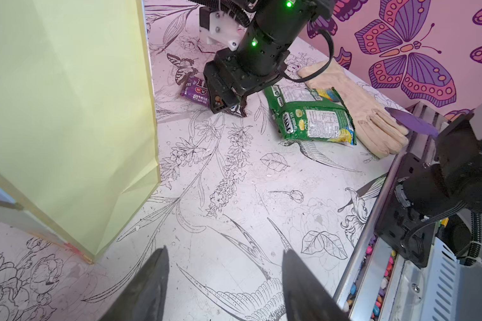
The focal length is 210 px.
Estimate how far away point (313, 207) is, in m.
0.323
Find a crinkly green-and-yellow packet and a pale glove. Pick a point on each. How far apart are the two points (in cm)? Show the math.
Crinkly green-and-yellow packet: at (309, 118), depth: about 37.6 cm
Pale glove: at (381, 133), depth: about 43.0 cm
Offset in the image plane: about 16.8 cm
Depth offset = 43.0 - 37.6 = 5.4 cm
Straight-line distance = sqrt(offset in the image plane^2 + depth offset^2) = sqrt(16.8^2 + 5.4^2) = 17.6 cm
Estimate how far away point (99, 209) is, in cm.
19.0
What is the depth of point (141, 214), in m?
0.271
